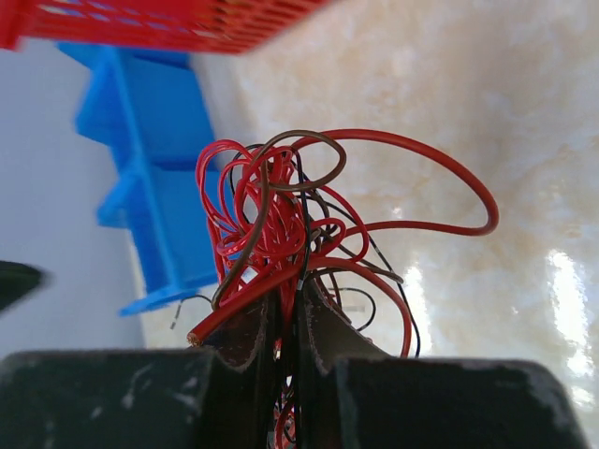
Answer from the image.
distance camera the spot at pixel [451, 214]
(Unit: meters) 0.281
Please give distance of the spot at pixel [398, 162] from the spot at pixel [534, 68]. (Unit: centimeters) 11.2
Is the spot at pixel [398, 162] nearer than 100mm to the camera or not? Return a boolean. false
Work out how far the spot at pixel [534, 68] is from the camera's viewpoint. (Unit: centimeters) 23.2
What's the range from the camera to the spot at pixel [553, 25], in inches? 8.8
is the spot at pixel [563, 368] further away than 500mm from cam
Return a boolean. false
